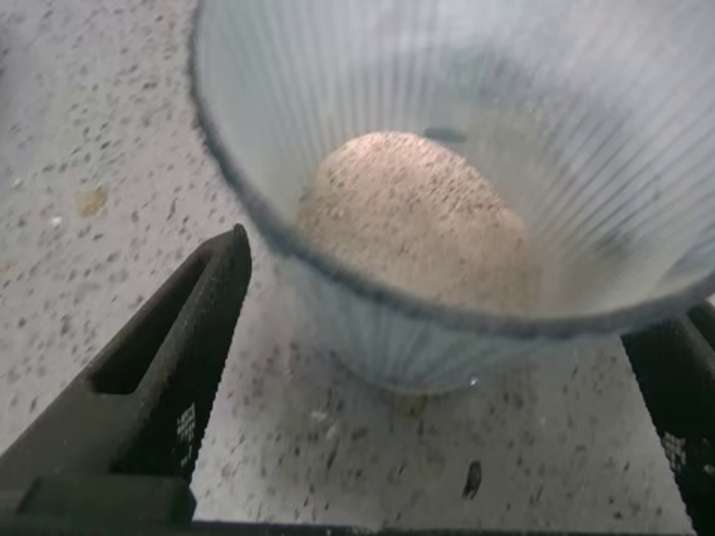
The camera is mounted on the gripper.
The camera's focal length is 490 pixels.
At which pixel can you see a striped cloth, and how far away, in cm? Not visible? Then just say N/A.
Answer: N/A
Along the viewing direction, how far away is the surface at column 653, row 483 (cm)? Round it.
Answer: 14
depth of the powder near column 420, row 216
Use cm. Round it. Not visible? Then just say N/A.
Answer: 17
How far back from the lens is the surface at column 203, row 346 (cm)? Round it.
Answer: 9
